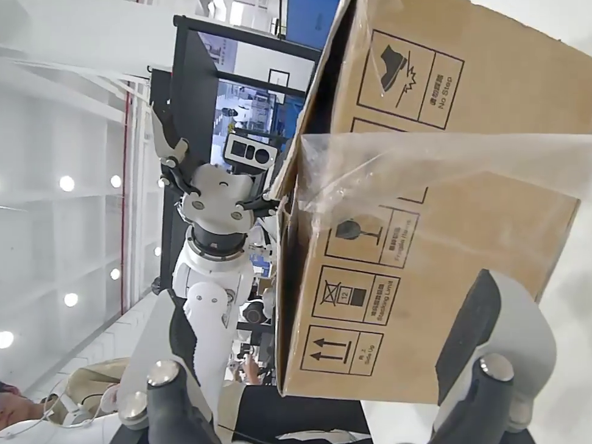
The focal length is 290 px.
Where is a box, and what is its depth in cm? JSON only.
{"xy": [370, 290], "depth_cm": 17.3}
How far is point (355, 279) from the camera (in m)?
0.170
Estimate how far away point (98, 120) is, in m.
4.272
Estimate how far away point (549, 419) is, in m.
0.172
